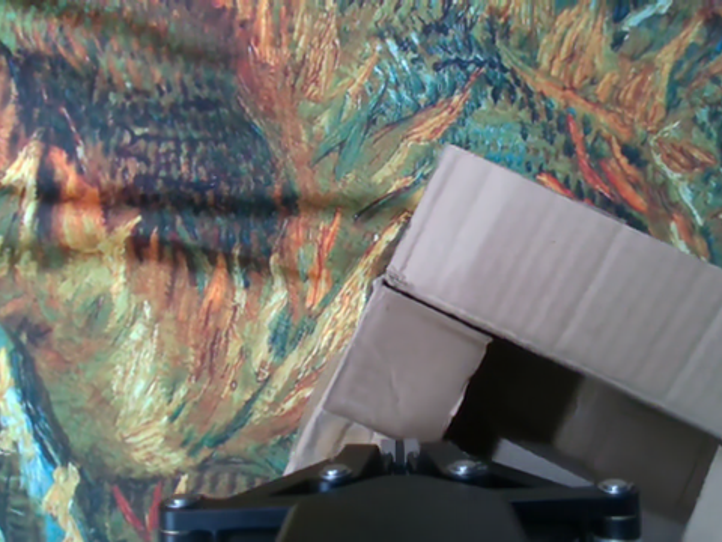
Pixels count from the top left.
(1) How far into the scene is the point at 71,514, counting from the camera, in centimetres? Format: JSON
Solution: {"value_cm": 39.5}
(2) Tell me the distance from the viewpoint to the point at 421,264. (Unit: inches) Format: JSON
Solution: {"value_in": 9.9}
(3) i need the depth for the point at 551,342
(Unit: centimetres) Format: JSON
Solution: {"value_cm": 24.7}
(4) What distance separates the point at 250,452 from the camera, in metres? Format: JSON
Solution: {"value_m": 0.393}
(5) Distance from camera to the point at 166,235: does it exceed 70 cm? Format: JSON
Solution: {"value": false}
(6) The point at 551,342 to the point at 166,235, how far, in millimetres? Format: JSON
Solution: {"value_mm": 232}
